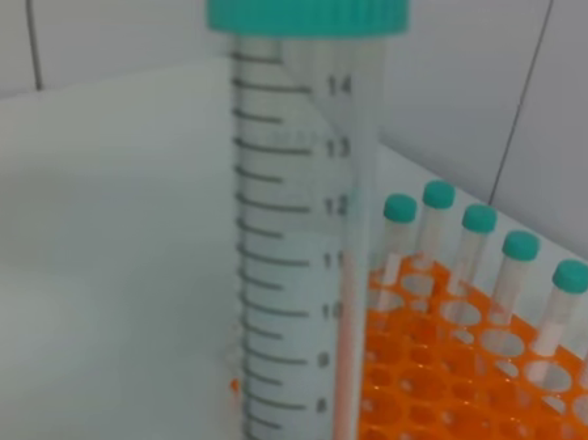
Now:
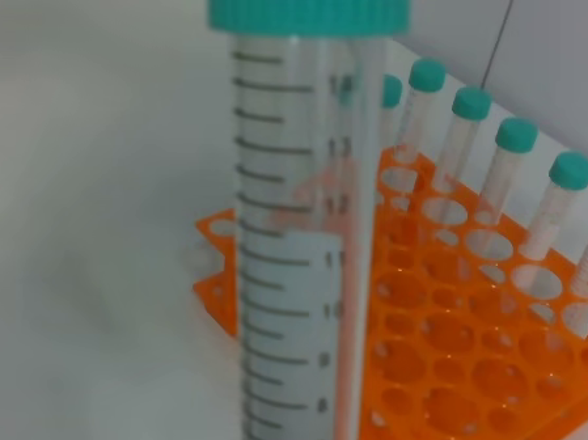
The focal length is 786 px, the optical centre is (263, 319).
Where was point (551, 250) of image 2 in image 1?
[560, 347]
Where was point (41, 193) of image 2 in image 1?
[92, 300]
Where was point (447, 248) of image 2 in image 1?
[464, 345]
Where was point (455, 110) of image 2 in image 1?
[464, 224]
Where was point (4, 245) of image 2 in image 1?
[60, 348]
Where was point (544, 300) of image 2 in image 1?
[555, 392]
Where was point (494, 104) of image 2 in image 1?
[500, 218]
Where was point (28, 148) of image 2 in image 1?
[80, 261]
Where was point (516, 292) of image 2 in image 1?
[529, 385]
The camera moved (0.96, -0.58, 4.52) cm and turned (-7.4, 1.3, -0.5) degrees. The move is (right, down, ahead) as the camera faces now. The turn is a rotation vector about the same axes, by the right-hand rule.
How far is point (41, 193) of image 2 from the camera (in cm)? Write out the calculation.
Match in image 1: (92, 300)
Lens distortion: small
Without the rotation = (92, 300) rotated by (7.4, -1.3, 0.5) degrees = (72, 196)
Shift in x = 72 - 41 = 31 px
Pixels from centre = 72 - 263 = -191 px
Depth = (focal length · move right - pixels from centre · move ahead) / shift = (786 · 0.96 - (-191) · 4.52) / 31 = (754.56 - (-863.32)) / 31 = 1617.88 / 31 = 52.2 cm
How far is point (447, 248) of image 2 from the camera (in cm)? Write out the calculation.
Match in image 1: (464, 345)
Lens distortion: small
Without the rotation = (464, 345) rotated by (7.4, -1.3, 0.5) degrees = (446, 245)
Shift in y = 245 - 248 = -3 px, too small to triangulate
Estimated depth ≈ 46.2 cm
